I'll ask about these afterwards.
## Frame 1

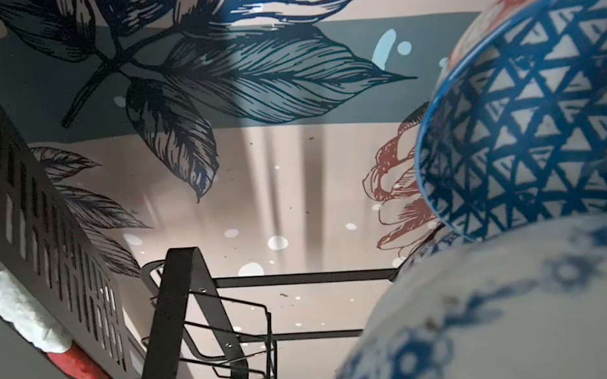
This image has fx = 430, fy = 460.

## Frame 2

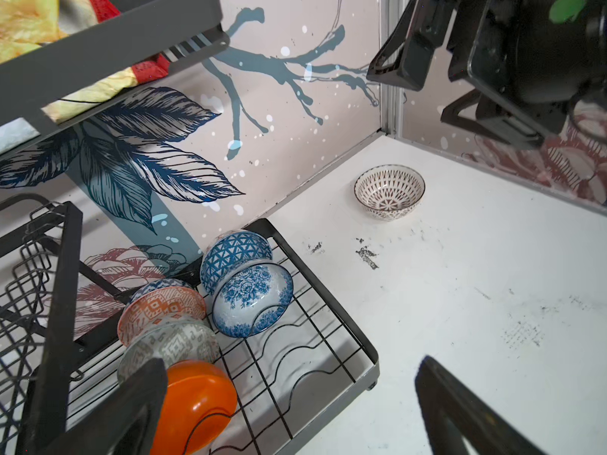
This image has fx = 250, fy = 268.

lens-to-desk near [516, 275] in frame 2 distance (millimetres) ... 374
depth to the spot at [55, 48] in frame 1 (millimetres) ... 316
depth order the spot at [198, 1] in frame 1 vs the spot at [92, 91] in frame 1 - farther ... spot at [92, 91] in frame 1
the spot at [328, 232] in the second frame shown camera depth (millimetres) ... 495
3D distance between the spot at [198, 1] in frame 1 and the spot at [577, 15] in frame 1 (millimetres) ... 224
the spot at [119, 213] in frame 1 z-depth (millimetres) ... 441
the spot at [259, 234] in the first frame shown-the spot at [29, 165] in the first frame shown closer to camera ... spot at [29, 165] in the first frame shown
